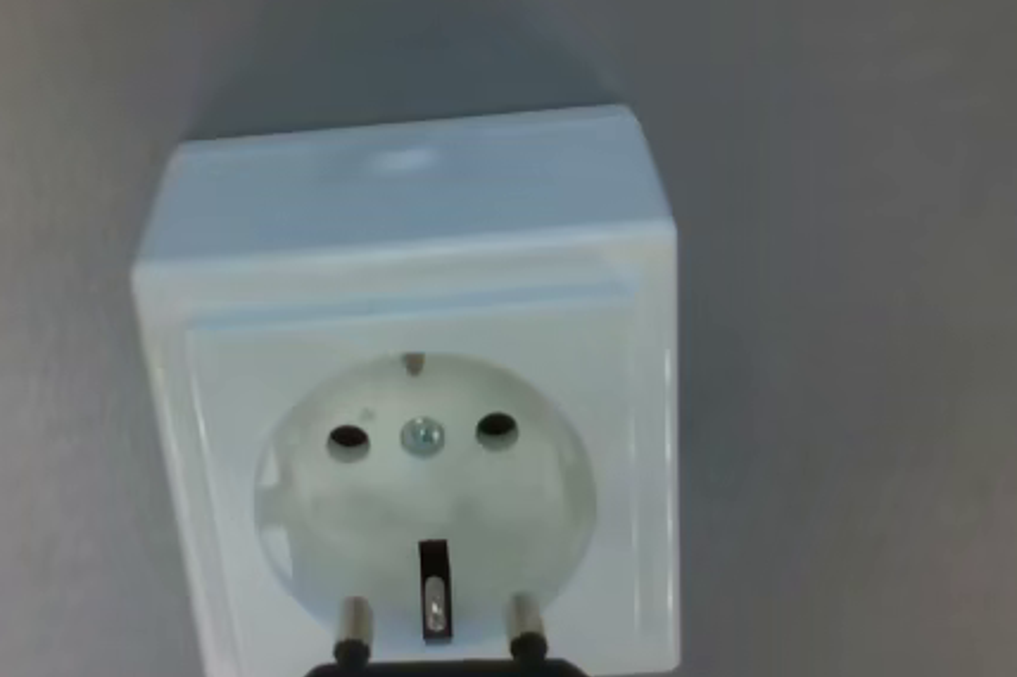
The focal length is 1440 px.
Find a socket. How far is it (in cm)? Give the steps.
Location: (409, 324)
Opposite edges: (160, 422), (672, 385)
Apparent size = √((672 - 160)² + (422 - 385)²) = 513 px
Physical size ≈ 5.8 cm
Depth = focal length × physical size / apparent size = 1440 × 5.8 / 513 = 16.3 cm
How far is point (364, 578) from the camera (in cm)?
18.3
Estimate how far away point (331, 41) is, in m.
0.19
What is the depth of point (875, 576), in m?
0.23
